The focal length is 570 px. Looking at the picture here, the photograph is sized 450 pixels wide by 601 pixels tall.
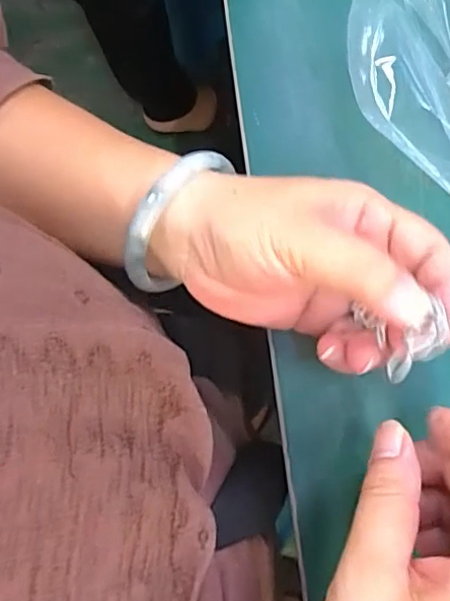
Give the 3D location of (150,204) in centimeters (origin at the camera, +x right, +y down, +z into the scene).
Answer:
(-2.9, -4.1, 23.9)

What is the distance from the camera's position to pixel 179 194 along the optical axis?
236 mm

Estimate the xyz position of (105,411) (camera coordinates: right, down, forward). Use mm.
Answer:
(-35, 31, 200)

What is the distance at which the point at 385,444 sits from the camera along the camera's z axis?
227 mm

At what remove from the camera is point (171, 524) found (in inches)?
8.33

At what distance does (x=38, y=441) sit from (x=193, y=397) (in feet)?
0.208

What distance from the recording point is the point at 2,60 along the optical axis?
0.288 m

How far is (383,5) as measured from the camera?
0.874 feet

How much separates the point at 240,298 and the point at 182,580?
0.096 metres

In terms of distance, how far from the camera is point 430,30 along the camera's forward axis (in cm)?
27.9

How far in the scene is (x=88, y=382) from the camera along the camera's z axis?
0.195m

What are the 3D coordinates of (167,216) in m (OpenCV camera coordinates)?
(-0.022, -0.036, 0.237)

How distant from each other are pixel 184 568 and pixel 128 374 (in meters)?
0.064

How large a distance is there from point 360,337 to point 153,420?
8.3 cm

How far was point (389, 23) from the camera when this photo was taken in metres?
0.271

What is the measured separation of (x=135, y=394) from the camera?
212mm
